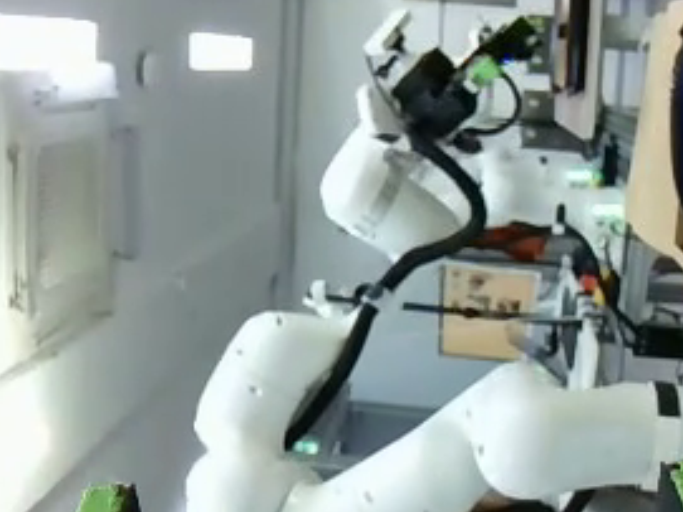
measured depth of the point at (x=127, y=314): 373 cm
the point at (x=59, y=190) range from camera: 311 cm
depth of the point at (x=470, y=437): 92 cm
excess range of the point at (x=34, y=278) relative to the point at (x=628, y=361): 54 cm
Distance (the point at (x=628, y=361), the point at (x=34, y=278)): 191 cm
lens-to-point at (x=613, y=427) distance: 89 cm
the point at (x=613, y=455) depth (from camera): 89 cm
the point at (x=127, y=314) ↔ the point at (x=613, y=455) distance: 307 cm
